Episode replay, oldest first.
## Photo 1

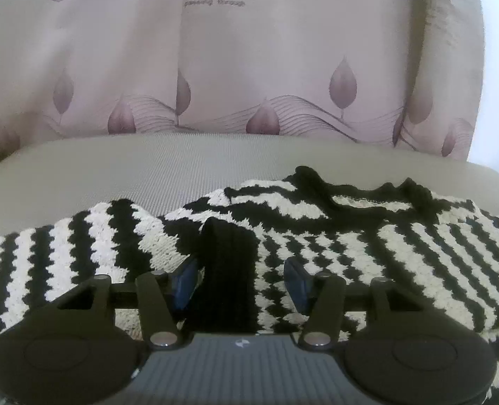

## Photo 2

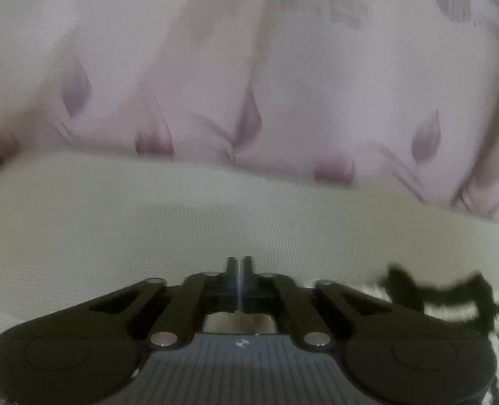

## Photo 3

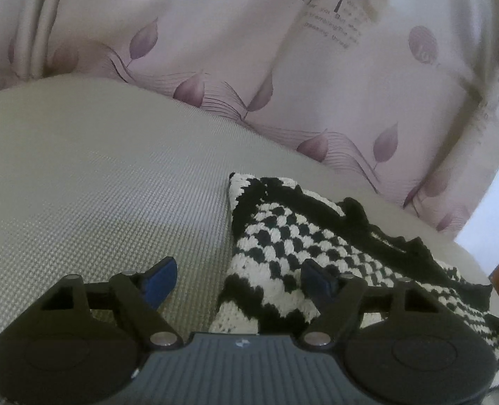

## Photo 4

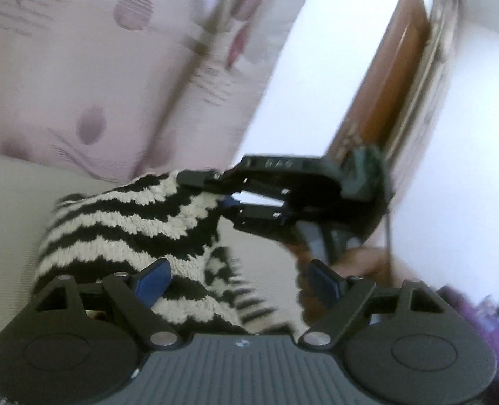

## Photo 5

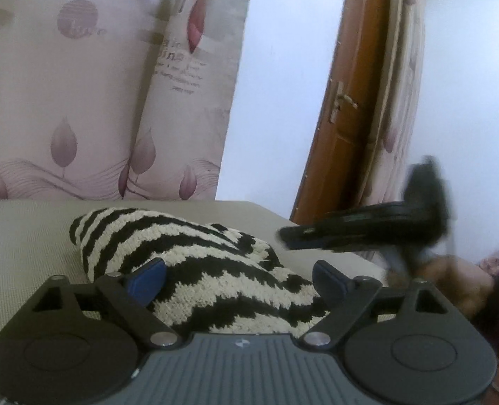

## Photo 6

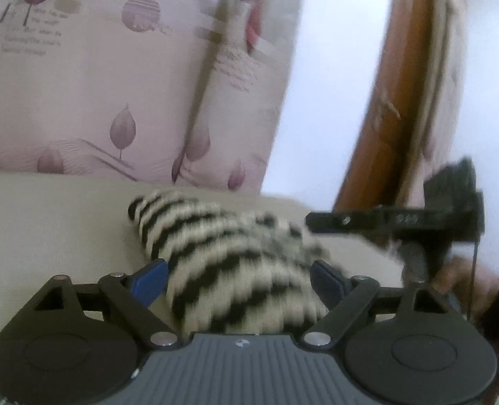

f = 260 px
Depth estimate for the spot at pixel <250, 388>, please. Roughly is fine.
45mm.

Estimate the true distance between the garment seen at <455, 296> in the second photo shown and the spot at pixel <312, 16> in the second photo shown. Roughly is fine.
325mm.

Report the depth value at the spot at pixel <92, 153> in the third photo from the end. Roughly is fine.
449mm.

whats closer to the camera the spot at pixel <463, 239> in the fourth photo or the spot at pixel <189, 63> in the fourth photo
The spot at pixel <189, 63> in the fourth photo.

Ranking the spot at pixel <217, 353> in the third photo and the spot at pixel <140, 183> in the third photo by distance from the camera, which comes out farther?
The spot at pixel <140, 183> in the third photo.

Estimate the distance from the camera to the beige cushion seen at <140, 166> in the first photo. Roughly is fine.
312mm.

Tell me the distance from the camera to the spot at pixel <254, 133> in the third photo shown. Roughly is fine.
459mm.

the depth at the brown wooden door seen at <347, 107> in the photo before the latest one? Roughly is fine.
1023mm.

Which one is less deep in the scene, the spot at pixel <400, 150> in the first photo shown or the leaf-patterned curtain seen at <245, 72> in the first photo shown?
The leaf-patterned curtain seen at <245, 72> in the first photo shown.

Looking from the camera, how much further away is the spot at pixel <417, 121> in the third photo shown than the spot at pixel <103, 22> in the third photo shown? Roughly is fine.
94mm.

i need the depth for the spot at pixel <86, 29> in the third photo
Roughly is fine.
341mm.

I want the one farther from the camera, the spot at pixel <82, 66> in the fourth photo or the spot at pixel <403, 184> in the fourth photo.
The spot at pixel <403, 184> in the fourth photo.

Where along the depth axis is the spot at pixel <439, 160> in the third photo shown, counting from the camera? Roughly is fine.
469mm.

